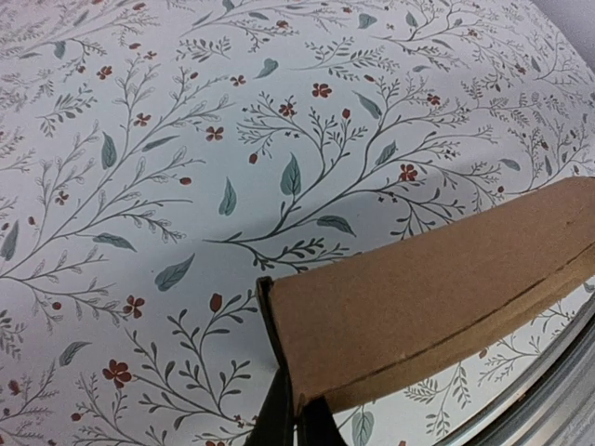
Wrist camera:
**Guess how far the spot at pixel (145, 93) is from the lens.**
Around 229 millimetres.

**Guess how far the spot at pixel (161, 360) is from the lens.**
Around 170 millimetres.

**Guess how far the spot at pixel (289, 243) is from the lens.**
Around 202 millimetres.

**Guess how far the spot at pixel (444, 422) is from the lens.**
Around 171 millimetres.

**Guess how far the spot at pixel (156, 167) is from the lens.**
Around 209 millimetres.

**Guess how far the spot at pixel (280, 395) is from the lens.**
Around 67 millimetres.

